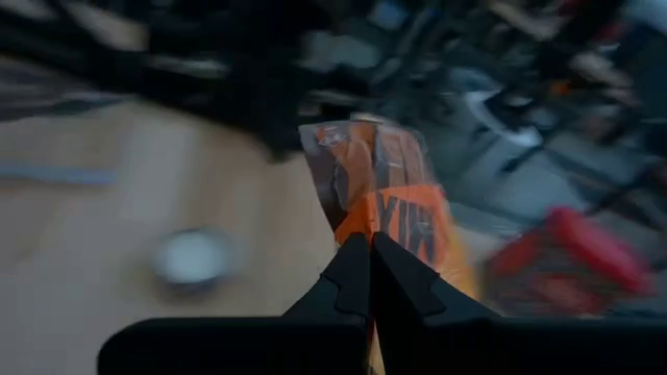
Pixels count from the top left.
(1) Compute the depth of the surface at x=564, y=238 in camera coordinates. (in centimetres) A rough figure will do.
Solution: 21 centimetres
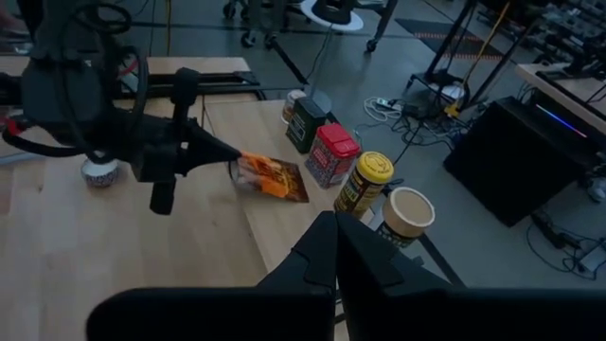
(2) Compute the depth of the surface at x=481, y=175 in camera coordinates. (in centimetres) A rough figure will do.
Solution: 196 centimetres
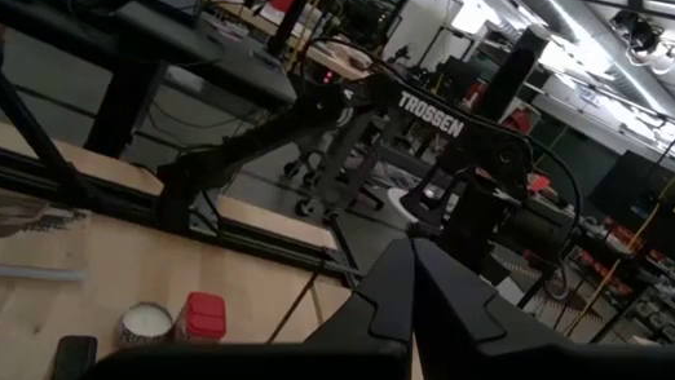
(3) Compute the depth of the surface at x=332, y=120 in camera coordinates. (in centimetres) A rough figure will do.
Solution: 57 centimetres
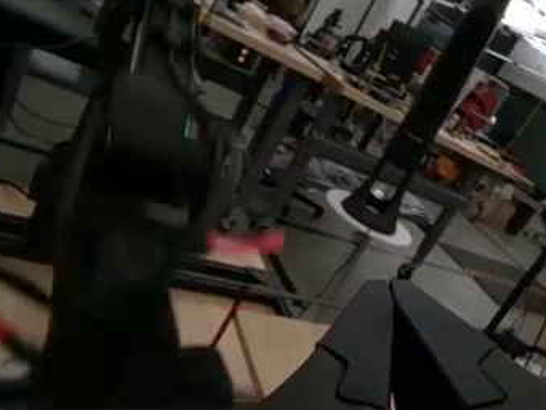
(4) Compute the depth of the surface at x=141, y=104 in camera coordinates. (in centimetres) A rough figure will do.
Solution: 30 centimetres
